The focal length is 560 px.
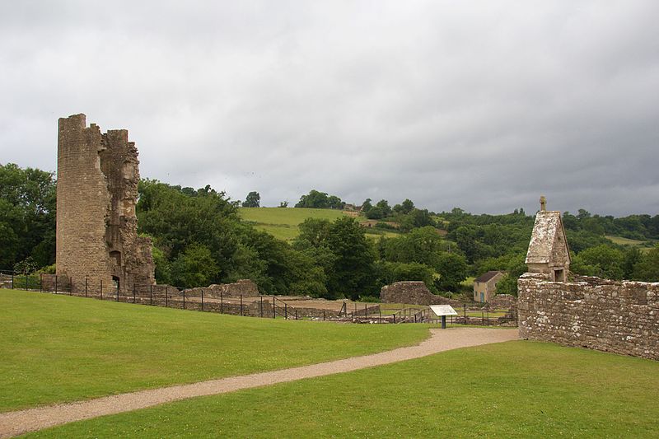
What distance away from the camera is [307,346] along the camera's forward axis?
58.2 feet

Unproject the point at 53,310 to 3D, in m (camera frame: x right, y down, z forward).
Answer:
(-9.79, 3.24, 20.00)

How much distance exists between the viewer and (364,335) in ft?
68.3

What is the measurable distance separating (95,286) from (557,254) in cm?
2378

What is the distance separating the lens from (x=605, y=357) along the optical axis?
15.2 m

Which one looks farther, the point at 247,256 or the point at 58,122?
the point at 247,256

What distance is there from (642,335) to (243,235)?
1657 inches

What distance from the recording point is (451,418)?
959cm

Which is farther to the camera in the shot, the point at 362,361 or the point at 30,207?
the point at 30,207

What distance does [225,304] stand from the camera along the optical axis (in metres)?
28.3

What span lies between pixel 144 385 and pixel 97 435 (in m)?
3.22

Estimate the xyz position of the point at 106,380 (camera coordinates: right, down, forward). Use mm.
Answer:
(-4800, 3478, 12156)

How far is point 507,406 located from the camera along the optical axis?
10.4 m

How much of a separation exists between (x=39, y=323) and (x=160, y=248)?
2761 centimetres

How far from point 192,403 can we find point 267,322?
1295cm

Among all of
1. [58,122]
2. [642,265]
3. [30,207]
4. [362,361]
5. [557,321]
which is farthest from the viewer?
[642,265]

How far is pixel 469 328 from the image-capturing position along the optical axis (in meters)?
24.4

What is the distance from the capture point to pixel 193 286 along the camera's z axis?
4206 centimetres

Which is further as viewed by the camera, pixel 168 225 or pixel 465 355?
pixel 168 225

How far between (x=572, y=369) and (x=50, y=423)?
11.3 m

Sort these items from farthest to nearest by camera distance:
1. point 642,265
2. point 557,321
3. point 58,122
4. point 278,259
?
point 642,265 > point 278,259 > point 58,122 > point 557,321

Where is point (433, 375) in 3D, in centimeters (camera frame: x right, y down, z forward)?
(241, 361, 1303)

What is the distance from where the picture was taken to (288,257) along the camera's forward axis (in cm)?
5647
